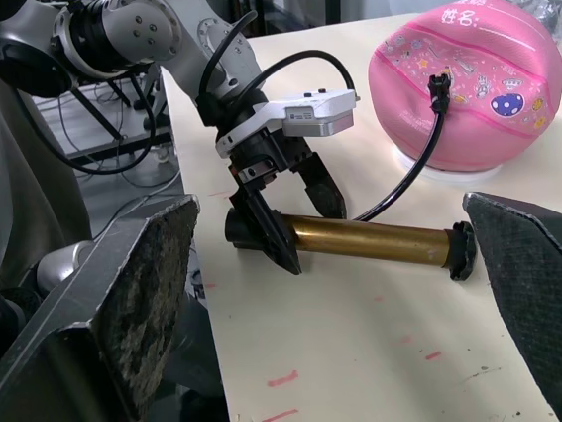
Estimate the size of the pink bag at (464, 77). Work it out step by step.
Actual size ≈ 15.4 cm
Edges: (431, 11), (505, 160)
Size in the image = √((505 − 431)² + (160 − 11)²) = 166 px
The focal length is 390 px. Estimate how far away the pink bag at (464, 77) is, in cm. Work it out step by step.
Distance = focal length × actual size ÷ size in the image = 390 × 15.4 ÷ 166 = 36.2 cm
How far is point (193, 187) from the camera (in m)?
0.41
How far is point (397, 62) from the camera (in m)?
0.38
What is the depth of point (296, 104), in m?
0.27
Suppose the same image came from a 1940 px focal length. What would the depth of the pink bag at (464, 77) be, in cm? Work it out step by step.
Distance = focal length × actual size ÷ size in the image = 1940 × 15.4 ÷ 166 = 180.0 cm
